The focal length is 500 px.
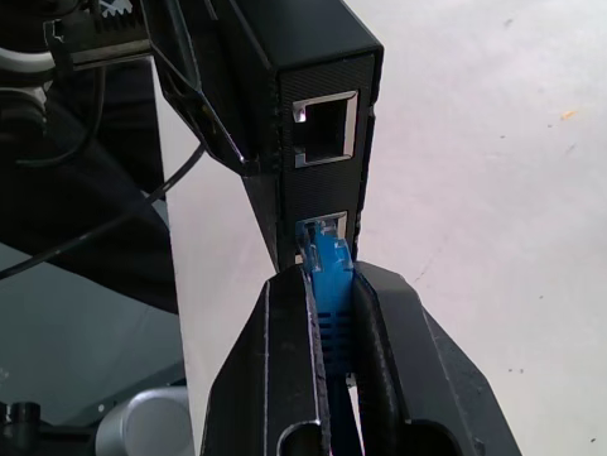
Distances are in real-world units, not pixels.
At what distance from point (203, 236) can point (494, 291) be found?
16.0 cm

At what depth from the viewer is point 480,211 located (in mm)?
228

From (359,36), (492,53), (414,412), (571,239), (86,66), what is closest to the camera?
(414,412)

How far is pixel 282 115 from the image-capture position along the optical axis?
0.09 metres

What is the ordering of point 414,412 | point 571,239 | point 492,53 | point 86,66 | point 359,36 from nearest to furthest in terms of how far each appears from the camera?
point 414,412
point 359,36
point 86,66
point 571,239
point 492,53

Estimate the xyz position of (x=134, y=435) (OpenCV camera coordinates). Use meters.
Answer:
(-0.133, 0.163, 0.378)

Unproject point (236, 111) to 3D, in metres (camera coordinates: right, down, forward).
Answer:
(-0.013, -0.023, 0.101)

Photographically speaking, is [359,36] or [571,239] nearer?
[359,36]

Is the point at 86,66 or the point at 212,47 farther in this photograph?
the point at 86,66

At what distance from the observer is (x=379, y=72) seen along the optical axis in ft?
0.28

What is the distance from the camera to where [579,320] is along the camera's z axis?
184mm

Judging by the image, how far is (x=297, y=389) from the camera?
0.06m

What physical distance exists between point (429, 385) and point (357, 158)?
0.05 metres

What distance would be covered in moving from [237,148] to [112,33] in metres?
0.07

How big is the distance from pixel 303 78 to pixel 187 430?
38.2cm

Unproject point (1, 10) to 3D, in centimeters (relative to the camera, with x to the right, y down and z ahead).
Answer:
(-12.5, -9.0, 20.5)

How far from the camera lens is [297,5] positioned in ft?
0.30

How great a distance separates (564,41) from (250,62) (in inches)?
9.02

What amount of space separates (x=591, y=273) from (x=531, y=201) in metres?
0.04

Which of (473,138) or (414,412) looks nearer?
(414,412)

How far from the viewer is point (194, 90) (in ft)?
0.33

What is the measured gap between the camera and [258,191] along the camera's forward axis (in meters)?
0.11

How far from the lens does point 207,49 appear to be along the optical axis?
0.10 meters
